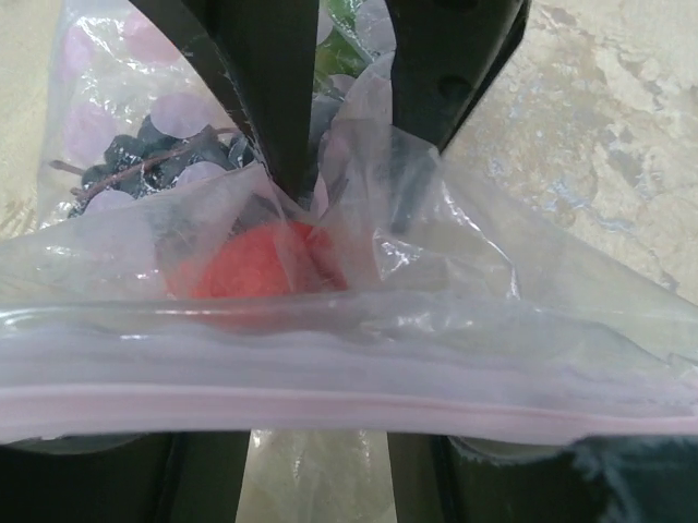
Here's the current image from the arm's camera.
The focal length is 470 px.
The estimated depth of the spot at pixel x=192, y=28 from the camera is 10.9 centimeters.
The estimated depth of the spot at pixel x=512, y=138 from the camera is 24.5 centimeters.
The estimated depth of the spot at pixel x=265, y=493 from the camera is 17.7 centimeters.
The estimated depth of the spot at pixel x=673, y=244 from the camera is 21.1 centimeters.
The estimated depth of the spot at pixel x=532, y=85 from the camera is 26.1 centimeters.
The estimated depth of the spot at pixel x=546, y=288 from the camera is 20.5 centimeters.
